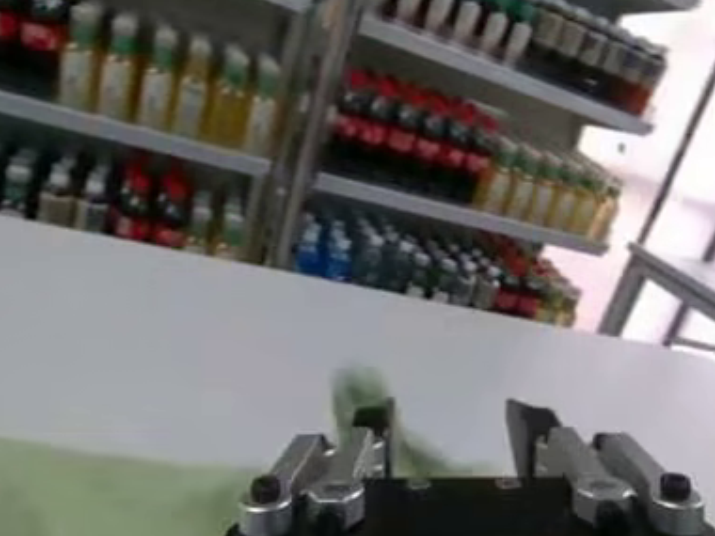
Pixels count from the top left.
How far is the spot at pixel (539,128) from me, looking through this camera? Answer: ~184.9 centimetres
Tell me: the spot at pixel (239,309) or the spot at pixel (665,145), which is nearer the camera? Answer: The spot at pixel (239,309)
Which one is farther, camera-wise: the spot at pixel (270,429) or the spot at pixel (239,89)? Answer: The spot at pixel (239,89)
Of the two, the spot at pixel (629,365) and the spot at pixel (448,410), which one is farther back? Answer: The spot at pixel (629,365)
